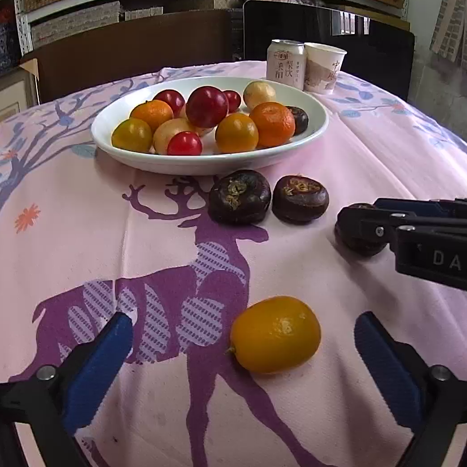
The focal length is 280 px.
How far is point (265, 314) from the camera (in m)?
0.117
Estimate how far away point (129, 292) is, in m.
0.153
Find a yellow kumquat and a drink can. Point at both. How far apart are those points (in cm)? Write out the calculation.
Yellow kumquat: pixel (275, 334), depth ≈ 11.1 cm
Drink can: pixel (285, 64), depth ≈ 36.6 cm
Difference in the image plane ≈ 31.8 cm
Depth difference = 36.6 - 11.1 = 25.5 cm
Straight-line distance = √(difference in the image plane² + depth difference²) = √(31.8² + 25.5²) = 40.8 cm
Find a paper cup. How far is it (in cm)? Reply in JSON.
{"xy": [323, 67], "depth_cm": 37.2}
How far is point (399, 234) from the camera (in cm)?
9.9
